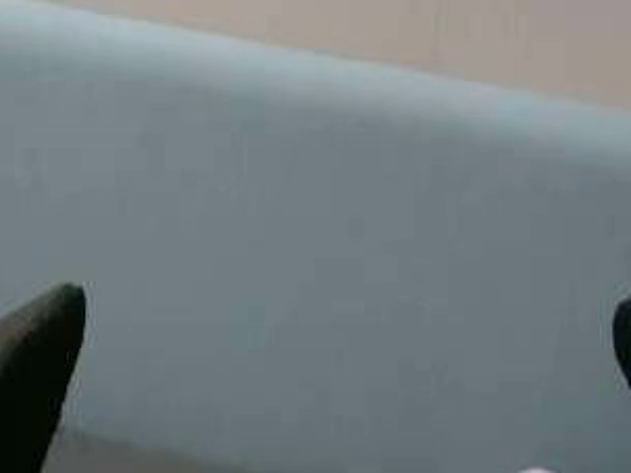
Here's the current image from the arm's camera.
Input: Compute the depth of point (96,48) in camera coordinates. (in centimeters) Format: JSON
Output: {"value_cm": 71.2}
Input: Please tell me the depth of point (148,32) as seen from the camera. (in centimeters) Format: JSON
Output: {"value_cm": 72.4}
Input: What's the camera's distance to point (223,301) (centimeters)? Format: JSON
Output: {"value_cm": 76.9}
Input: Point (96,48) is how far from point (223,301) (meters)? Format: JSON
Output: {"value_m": 0.243}
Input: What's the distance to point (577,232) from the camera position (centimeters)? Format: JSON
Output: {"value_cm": 72.6}
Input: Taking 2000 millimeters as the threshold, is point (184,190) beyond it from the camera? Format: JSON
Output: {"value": false}
